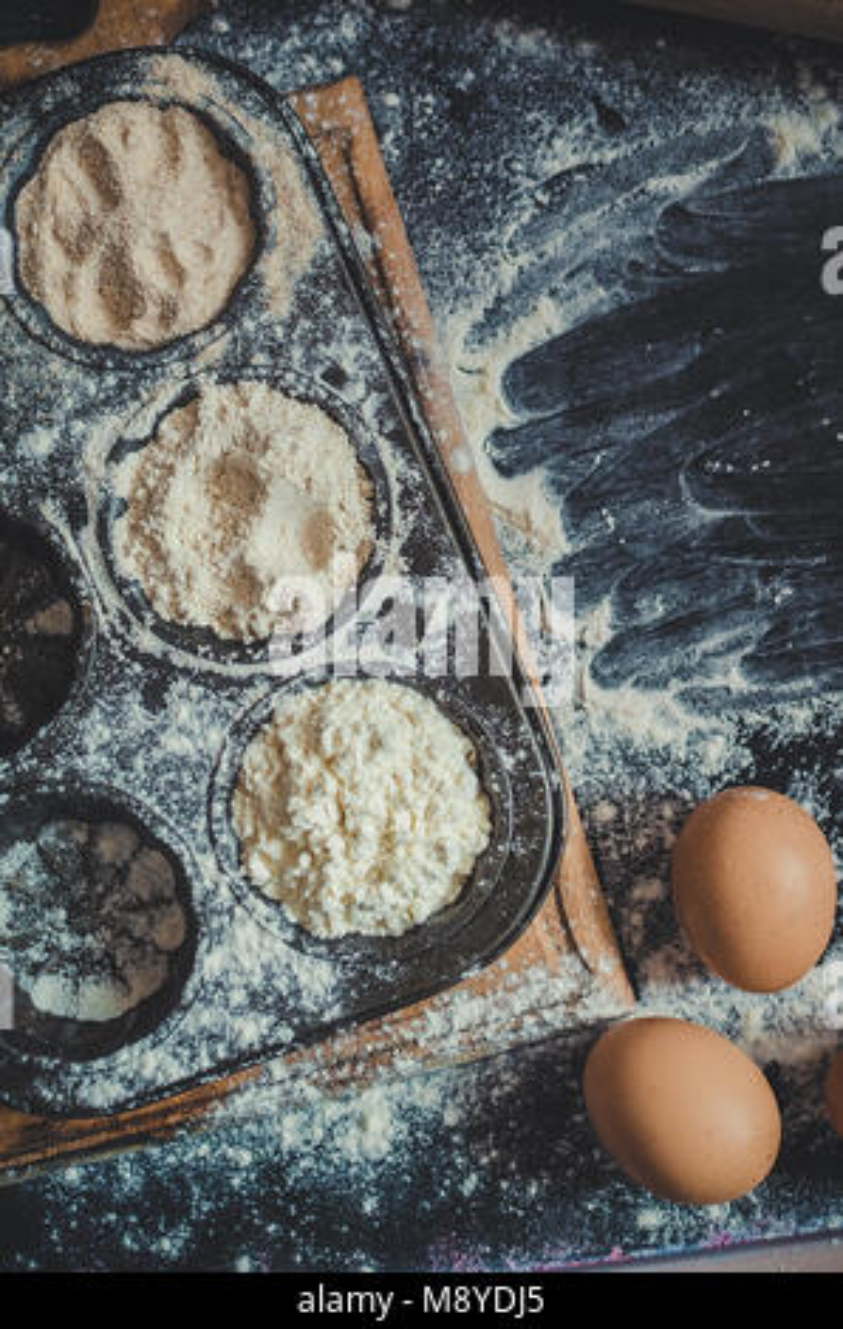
In this image, the depth of the brown egg seen at [683, 1109] is roughly 42.5 centimeters.
Straight-line distance, the muffin tin cup seen at [207, 637] to the pile of flour seen at [360, 810]: 5.8 centimeters.
The distance between the lens and the muffin tin cup seen at [207, 637] is 44.0 centimeters.
Along the camera's viewing axis, the pile of flour seen at [360, 810] is 42.1 centimeters out.
The distance from the camera to point [660, 521] comes out to 47.8 centimeters.
As far as I can tell, point [292, 501] is 43.4 centimeters from the camera.
The camera sees point [55, 106] at a depth of 43.8 centimeters.
In this image, the depth of point [222, 855] is roughly 43.2 centimeters.
